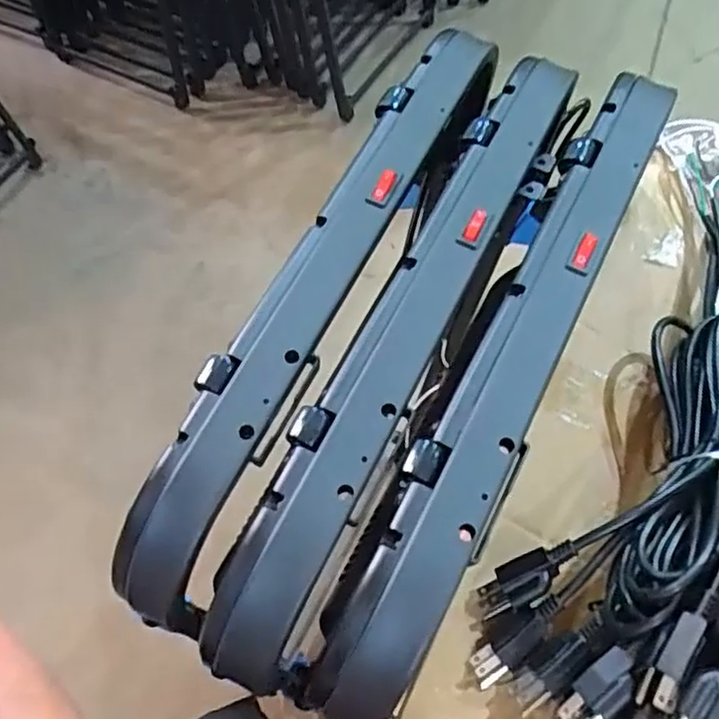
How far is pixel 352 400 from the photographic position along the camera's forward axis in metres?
0.378

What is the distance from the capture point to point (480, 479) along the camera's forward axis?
1.153 ft

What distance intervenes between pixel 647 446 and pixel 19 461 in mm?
1556

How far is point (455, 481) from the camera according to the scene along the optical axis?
352mm

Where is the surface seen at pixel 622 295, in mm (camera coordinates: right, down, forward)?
(205, -50, 543)

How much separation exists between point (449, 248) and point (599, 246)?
8.7cm

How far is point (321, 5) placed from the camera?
1973 millimetres

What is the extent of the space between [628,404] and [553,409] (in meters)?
0.056

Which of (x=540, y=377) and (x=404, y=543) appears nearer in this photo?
(x=404, y=543)

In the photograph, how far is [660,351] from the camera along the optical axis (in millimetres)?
512

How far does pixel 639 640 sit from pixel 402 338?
0.696ft

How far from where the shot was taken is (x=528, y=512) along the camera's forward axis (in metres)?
0.478

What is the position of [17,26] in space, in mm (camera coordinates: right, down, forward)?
(-1094, -1063, 2223)

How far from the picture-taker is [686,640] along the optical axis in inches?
14.40

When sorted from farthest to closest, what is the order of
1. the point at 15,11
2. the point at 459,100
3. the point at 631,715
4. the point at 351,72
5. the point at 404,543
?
the point at 15,11 → the point at 351,72 → the point at 459,100 → the point at 631,715 → the point at 404,543

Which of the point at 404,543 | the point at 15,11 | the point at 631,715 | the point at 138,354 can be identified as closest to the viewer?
the point at 404,543

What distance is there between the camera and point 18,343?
169.0 cm

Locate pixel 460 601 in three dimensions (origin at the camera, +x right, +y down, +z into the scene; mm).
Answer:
(65, 157, 450)

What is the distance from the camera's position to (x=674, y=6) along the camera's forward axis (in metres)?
1.927

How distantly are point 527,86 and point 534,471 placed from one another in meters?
0.265

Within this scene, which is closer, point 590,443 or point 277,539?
point 277,539

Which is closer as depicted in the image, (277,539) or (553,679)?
(277,539)

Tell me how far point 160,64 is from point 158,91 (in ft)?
0.298
